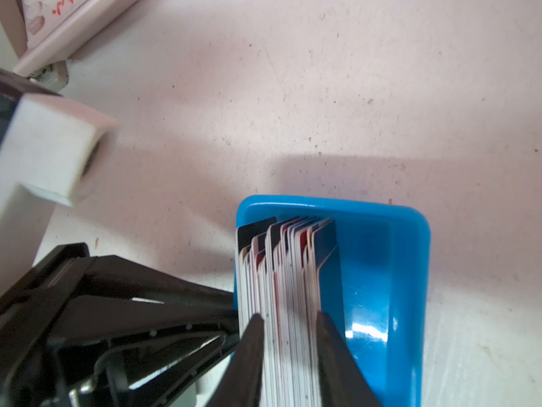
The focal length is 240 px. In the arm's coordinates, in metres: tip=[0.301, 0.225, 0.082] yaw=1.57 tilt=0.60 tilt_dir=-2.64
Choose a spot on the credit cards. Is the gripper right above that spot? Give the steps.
Credit cards: at (292, 258)
Where the gripper would land: (285, 324)
Error right in the image: about 0.003 m
Error up in the image: about 0.025 m
Image right, in the arm's axes = (cos(yaw), sin(yaw)) = (cos(1.57), sin(1.57)) = (0.001, 1.000)
Image up, in the arm's axes = (-sin(yaw), cos(yaw)) = (-1.000, 0.001)
Move = error right * image right + error up * image up = 0.003 * (0.001, 1.000) + 0.025 * (-1.000, 0.001) = (-0.025, 0.003) m
New position = tip + move = (0.301, 0.225) + (-0.025, 0.003) = (0.276, 0.228) m
Distance to move = sqrt((-0.025)^2 + 0.003^2) = 0.025 m
Lined up (within 0.02 m)? 0.025 >= 0.02, so no
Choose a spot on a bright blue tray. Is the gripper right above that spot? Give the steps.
Bright blue tray: at (386, 258)
Where the gripper would land: (285, 324)
Error right in the image: about 0.043 m
Error up in the image: about 0.015 m
Image right, in the arm's axes = (cos(yaw), sin(yaw)) = (cos(1.57), sin(1.57)) = (0.001, 1.000)
Image up, in the arm's axes = (-sin(yaw), cos(yaw)) = (-1.000, 0.001)
Move = error right * image right + error up * image up = 0.043 * (0.001, 1.000) + 0.015 * (-1.000, 0.001) = (-0.015, 0.043) m
New position = tip + move = (0.301, 0.225) + (-0.015, 0.043) = (0.286, 0.268) m
Distance to move = sqrt((-0.015)^2 + 0.043^2) = 0.046 m
Lined up (within 0.02 m)? 0.046 >= 0.02, so no
